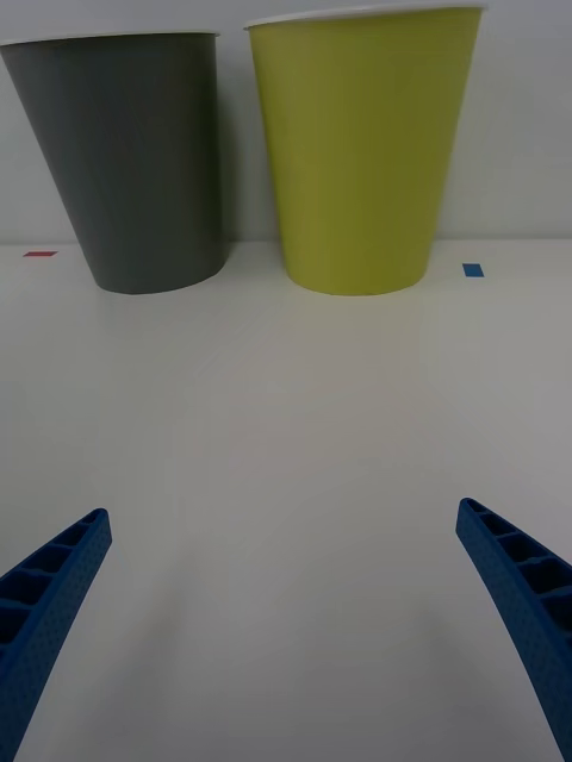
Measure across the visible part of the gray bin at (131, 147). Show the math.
True size ≈ 23.1 cm
Opposite edges: (108, 36), (118, 291)
Size in pixels = √((118 − 108)² + (291 − 36)²) = 255 px
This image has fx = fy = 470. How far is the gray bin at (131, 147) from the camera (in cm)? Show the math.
Depth = focal length × true size / size in pixels = 470 × 23.1 / 255 = 42.6 cm
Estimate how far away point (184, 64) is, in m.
0.403
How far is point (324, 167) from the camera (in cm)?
40.4
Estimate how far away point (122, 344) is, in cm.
42.0
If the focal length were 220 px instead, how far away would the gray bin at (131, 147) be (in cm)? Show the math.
Depth = focal length × true size / size in pixels = 220 × 23.1 / 255 = 19.9 cm
